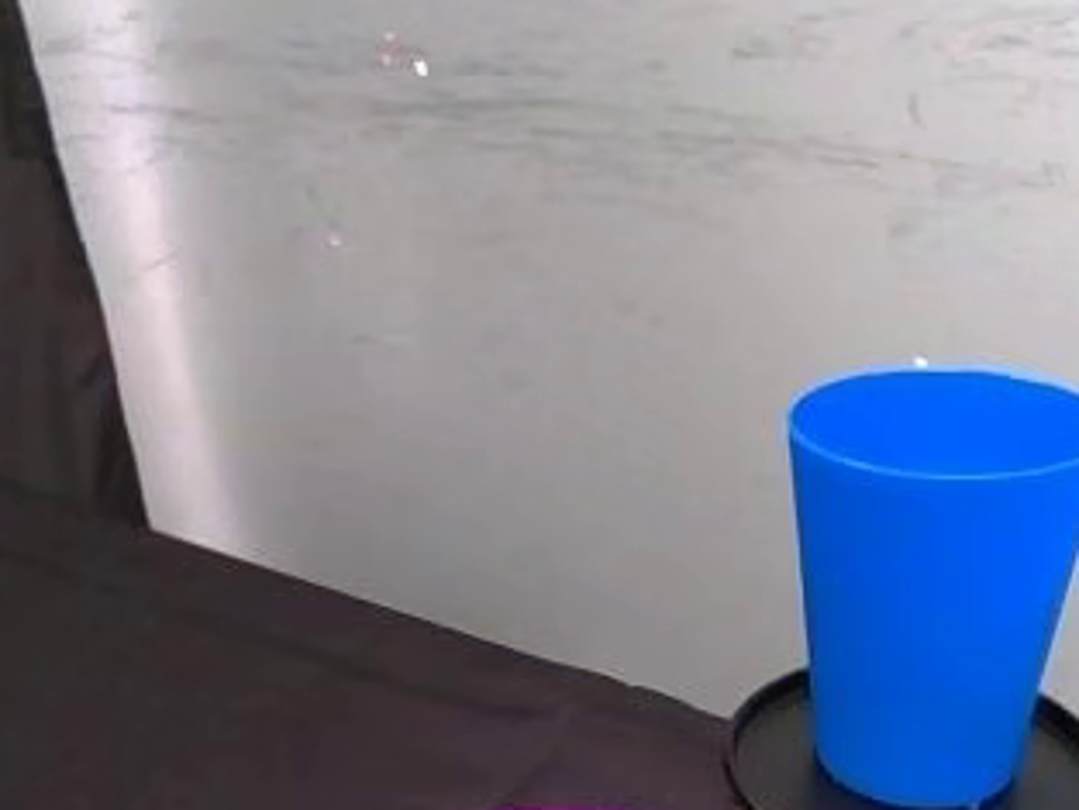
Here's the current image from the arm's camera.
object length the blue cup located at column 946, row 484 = 9.5 cm
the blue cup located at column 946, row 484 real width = 5.1 cm
